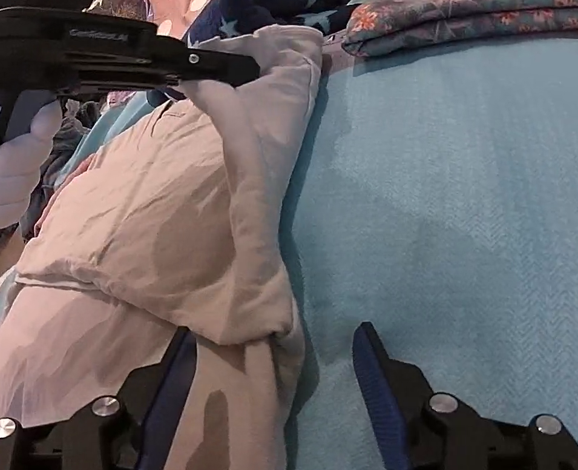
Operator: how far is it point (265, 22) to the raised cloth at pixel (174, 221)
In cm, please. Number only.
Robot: 23.4
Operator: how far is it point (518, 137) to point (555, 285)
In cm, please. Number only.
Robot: 6.7
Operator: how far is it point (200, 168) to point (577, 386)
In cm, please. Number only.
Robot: 22.9
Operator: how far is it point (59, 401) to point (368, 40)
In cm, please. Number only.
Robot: 28.4
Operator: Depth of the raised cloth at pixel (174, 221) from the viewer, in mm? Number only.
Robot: 211
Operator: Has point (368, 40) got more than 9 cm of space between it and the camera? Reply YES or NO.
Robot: YES.
